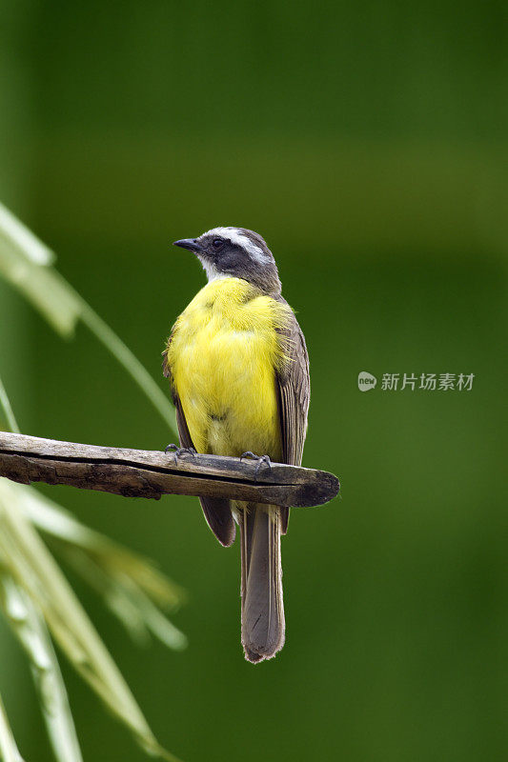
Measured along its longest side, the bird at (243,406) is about 16.7 centimeters.
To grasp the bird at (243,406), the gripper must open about 5.0 centimeters.
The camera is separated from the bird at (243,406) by 52.5 centimeters.
